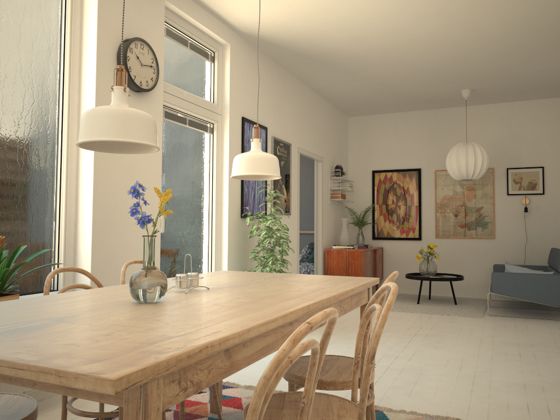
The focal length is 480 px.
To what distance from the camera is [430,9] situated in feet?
13.7

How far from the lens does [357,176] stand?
8086 millimetres

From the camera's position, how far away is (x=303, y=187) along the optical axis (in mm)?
8476

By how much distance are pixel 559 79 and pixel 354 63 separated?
2.70 metres

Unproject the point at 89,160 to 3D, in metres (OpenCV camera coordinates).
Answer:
(-1.20, -0.29, 3.06)

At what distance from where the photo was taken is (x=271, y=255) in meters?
4.57

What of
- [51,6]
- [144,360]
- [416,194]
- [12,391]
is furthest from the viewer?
[416,194]

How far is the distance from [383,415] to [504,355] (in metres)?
1.81

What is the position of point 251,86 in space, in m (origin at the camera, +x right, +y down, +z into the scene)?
(-0.30, -1.24, 4.99)

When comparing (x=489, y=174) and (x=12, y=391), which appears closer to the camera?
(x=12, y=391)

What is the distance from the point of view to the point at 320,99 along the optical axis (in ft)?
22.7

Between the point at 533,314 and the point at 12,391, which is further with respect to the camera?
the point at 533,314

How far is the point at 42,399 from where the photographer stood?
106 inches

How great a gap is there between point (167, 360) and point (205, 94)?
3.82 metres

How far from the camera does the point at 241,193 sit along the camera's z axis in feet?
15.6

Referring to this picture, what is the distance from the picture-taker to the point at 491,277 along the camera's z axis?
5.57m

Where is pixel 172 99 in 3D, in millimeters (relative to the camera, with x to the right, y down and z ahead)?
(-868, -862, 3919)

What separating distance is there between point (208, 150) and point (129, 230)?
1.36 meters

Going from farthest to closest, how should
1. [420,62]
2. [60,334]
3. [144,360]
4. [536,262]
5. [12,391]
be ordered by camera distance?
1. [536,262]
2. [420,62]
3. [12,391]
4. [60,334]
5. [144,360]

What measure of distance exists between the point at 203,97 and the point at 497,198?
193 inches

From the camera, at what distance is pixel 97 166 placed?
10.1 feet

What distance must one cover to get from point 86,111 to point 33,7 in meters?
2.01

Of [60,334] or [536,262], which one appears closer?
[60,334]
